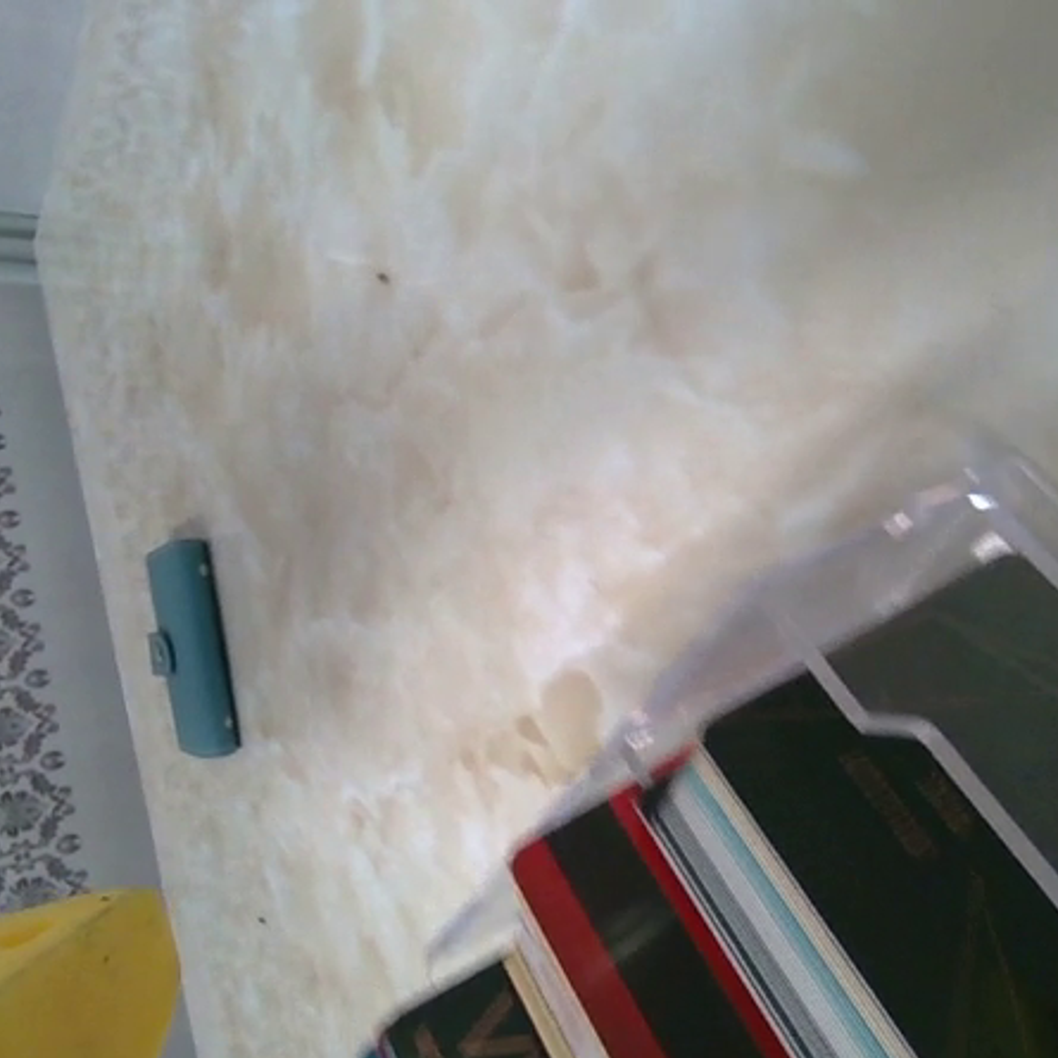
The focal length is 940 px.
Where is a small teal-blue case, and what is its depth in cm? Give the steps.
Pixel: (193, 640)
Edges: (170, 541), (206, 757)
Apparent span = sqrt((206 - 170)**2 + (757 - 541)**2) = 219 px
True span ~ 10.4 cm
Distance = focal length * true span / apparent span = 940 * 10.4 / 219 = 44.6 cm
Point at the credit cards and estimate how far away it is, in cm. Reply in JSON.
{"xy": [652, 949], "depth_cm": 11.9}
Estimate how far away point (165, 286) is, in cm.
44.6
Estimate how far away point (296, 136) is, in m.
0.313
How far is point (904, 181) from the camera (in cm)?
14.7
